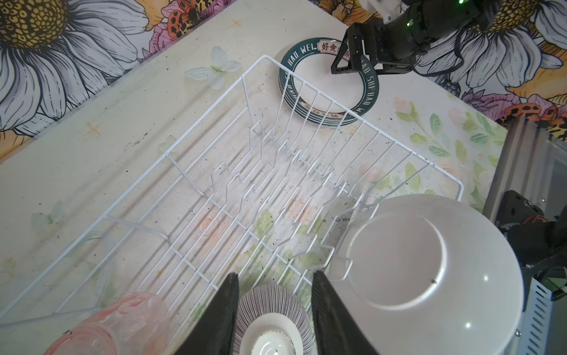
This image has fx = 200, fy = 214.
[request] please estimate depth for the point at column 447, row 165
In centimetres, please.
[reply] Roughly 40.7 cm
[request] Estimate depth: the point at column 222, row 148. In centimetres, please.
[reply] Roughly 36.9 cm
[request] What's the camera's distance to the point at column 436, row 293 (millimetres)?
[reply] Roughly 183 mm
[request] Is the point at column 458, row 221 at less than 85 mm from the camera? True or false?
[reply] False
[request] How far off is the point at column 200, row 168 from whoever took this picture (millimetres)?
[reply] Roughly 352 mm
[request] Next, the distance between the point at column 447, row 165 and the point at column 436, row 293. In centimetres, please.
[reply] Roughly 32.3 cm
